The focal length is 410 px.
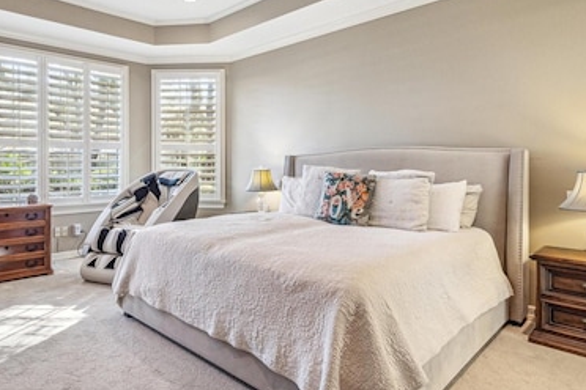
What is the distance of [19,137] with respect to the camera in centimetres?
419

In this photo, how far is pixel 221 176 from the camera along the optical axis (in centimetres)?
547

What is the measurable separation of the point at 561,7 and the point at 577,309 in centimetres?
205

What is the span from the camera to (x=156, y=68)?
536 cm

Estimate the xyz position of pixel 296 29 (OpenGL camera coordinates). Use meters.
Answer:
(0.02, 1.86, -4.51)

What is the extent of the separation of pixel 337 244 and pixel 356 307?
74 centimetres

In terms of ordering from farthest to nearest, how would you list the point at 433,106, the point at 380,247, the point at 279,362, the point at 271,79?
the point at 271,79 → the point at 433,106 → the point at 380,247 → the point at 279,362

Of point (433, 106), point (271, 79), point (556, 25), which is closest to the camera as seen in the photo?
point (556, 25)

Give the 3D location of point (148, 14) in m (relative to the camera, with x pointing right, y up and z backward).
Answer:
(-1.73, 2.16, -4.56)

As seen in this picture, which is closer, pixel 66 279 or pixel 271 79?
pixel 66 279

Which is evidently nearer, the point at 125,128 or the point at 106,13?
the point at 106,13

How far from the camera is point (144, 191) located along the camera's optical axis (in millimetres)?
4387

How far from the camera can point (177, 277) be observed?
8.15 ft

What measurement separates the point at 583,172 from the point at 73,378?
3258 mm

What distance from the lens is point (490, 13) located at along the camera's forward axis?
3.42m

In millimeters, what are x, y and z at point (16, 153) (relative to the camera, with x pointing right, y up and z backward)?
(-3114, 468, -4191)

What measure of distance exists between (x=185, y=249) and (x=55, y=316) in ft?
4.57

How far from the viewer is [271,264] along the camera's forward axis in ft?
6.79

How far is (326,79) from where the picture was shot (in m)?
4.47

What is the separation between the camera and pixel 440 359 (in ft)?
7.19

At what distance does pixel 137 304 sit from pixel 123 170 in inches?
111

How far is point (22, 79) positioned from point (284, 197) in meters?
3.23

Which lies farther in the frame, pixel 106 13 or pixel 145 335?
pixel 106 13
